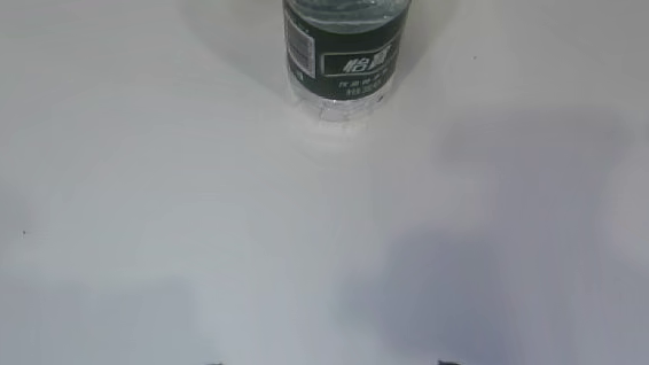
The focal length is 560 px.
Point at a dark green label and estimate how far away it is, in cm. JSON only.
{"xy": [337, 65], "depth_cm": 27.0}
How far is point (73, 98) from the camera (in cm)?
33.1
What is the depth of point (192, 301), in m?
0.30
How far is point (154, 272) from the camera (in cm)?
30.1
